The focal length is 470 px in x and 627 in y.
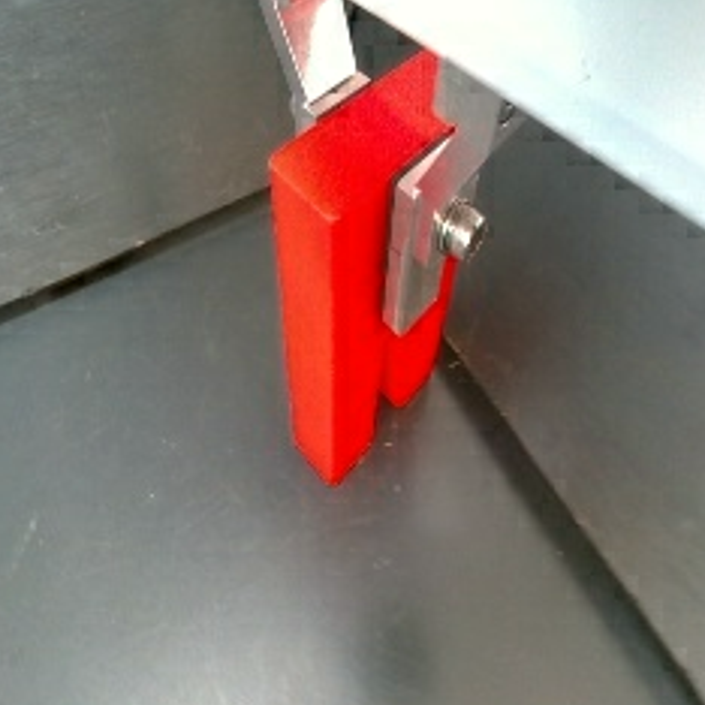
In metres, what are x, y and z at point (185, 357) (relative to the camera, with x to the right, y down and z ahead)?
(-0.076, 0.002, 0.213)

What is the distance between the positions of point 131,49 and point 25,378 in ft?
0.417

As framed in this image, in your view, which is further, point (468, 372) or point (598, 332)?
point (468, 372)

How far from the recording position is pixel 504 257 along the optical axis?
0.196 meters

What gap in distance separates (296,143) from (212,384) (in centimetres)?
10.9

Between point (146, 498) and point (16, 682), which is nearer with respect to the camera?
point (16, 682)

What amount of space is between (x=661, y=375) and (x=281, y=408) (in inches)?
5.53

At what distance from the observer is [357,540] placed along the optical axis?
0.174 metres

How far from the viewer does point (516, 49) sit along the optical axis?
7.2 centimetres

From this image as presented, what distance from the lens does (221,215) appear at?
26.0 centimetres

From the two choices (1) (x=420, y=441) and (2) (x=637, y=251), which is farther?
(1) (x=420, y=441)

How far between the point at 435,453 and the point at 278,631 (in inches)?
3.11

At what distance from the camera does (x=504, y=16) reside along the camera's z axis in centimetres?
7.1

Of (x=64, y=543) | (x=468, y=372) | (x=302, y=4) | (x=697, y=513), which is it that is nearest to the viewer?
(x=302, y=4)

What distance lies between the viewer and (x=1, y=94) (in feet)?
0.682

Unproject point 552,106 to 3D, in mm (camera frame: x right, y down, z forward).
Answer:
(30, -28, 71)

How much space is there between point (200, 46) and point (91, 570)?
0.629 feet

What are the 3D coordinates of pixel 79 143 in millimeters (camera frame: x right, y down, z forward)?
(-131, -75, 222)

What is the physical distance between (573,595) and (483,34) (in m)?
0.149

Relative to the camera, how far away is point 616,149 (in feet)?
0.221

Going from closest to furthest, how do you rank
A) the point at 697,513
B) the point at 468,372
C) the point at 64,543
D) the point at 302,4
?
the point at 302,4
the point at 697,513
the point at 64,543
the point at 468,372

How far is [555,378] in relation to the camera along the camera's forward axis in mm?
178

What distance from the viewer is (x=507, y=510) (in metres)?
0.181
